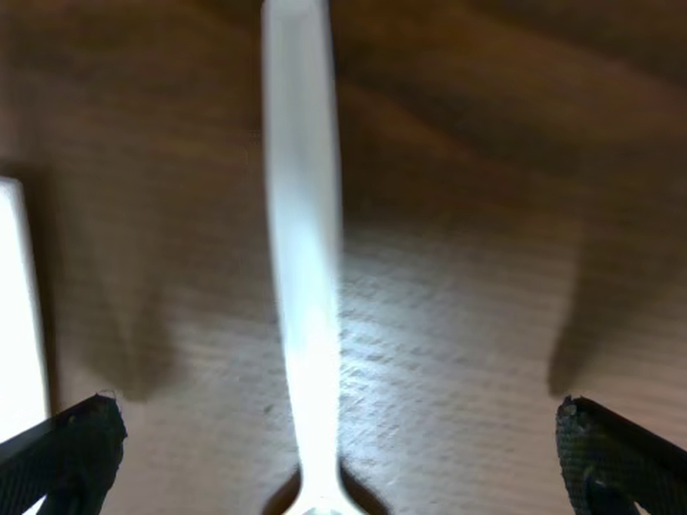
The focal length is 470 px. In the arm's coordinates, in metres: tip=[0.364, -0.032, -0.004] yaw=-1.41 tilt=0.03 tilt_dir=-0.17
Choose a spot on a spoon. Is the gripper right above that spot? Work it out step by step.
Spoon: at (299, 119)
Going straight down, the gripper lands at: (329, 408)
Error right in the picture ≈ -0.006 m
Error up in the picture ≈ 0.060 m
Picture right, in the arm's axes = (cos(yaw), sin(yaw)) = (cos(-1.41), sin(-1.41)) = (0.160, -0.987)
Picture up, in the arm's axes = (-sin(yaw), cos(yaw)) = (0.987, 0.160)
Move = error right * picture right + error up * picture up = -0.006 * (0.160, -0.987) + 0.060 * (0.987, 0.160) = (0.058, 0.016) m
Goal = tip + move = (0.364, -0.032) + (0.058, 0.016) = (0.422, -0.016) m
Length of the move = sqrt(0.058^2 + 0.016^2) = 0.060 m
Lined up (within 0.02 m)? 0.060 >= 0.02, so no
